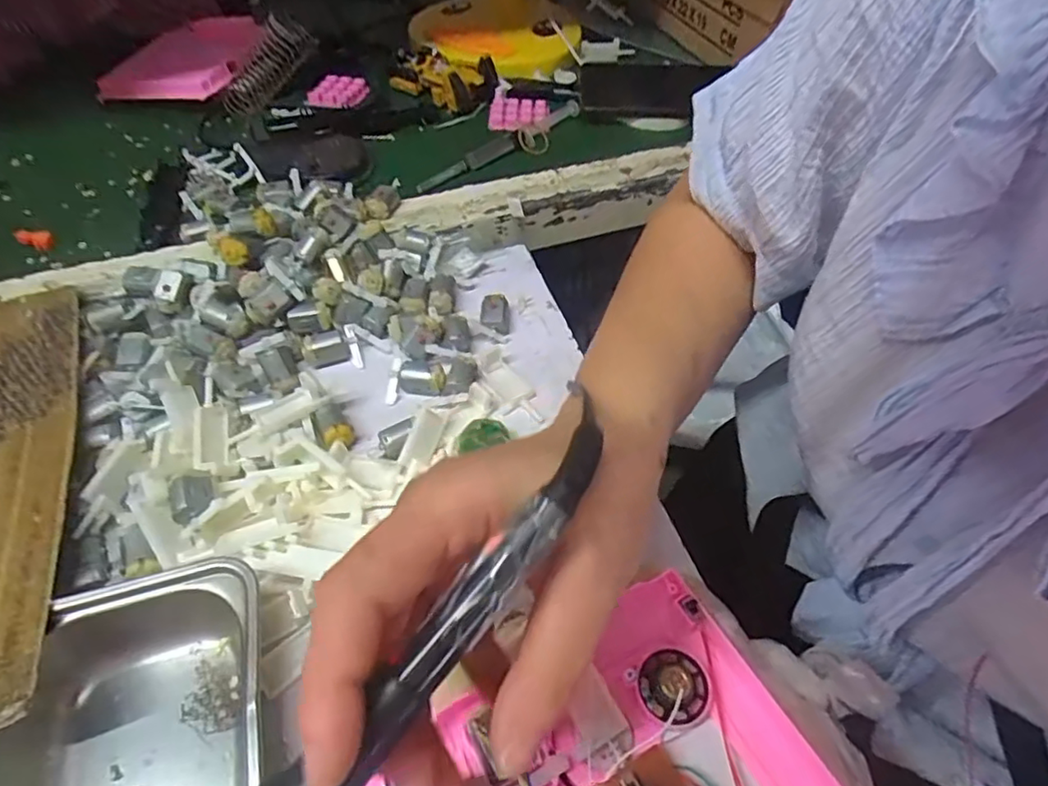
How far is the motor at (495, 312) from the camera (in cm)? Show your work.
Edge pixels: (500, 293), (500, 335)
Actual size ≈ 2.9 cm
Size in the image = 335 - 293 = 42 px
Focal length ≈ 600 px
Distance from the camera = focal length × actual size / size in the image = 600 × 2.9 / 42 = 41.4 cm
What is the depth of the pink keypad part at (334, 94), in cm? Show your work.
Edge pixels: (307, 92), (368, 96)
Actual size ≈ 6.3 cm
Size in the image = √((368 - 307)² + (96 - 92)²) = 61 px
Distance from the camera = focal length × actual size / size in the image = 600 × 6.3 / 61 = 62.0 cm
